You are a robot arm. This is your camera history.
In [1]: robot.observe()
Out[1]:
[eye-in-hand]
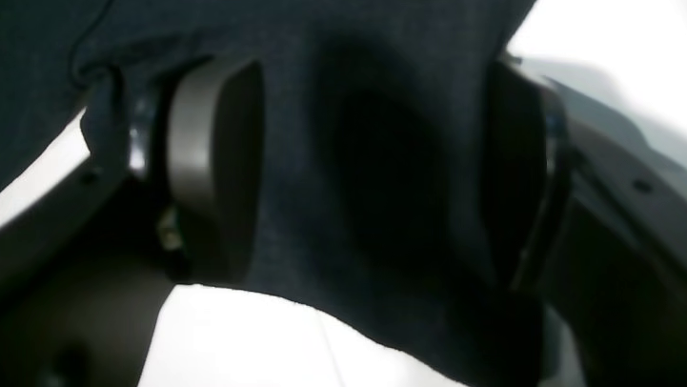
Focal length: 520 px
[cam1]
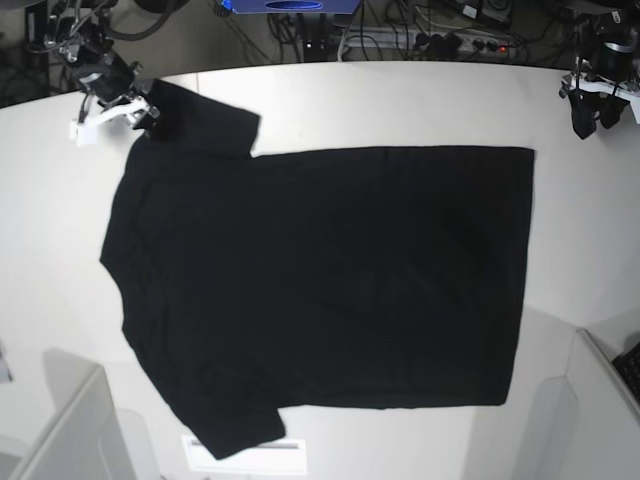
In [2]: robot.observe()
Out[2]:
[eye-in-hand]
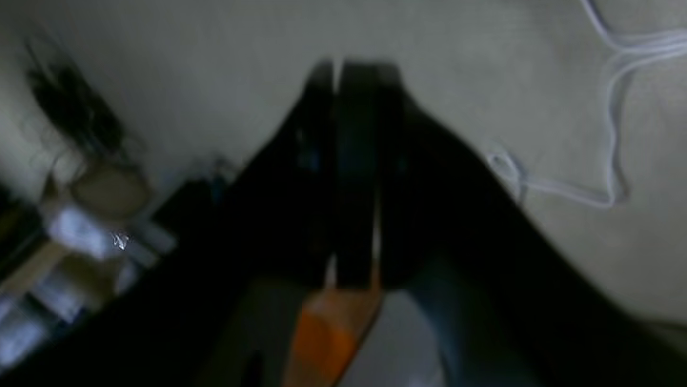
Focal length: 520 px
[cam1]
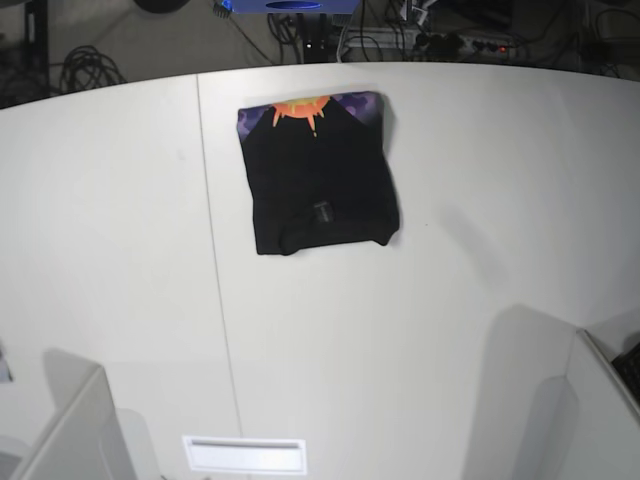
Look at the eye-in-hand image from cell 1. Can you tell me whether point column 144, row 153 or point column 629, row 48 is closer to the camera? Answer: point column 144, row 153
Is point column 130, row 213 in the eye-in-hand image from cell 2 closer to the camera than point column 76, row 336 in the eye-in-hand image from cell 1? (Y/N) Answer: N
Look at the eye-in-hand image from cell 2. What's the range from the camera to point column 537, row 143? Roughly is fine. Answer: roughly 79cm
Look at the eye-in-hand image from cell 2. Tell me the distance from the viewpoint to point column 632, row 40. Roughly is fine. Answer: roughly 59cm
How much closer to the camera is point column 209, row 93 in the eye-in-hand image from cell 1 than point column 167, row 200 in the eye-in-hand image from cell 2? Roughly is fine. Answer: 188cm
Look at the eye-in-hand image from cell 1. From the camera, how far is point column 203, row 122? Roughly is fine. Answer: roughly 8cm
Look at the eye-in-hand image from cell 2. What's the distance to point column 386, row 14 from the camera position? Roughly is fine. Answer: roughly 76cm
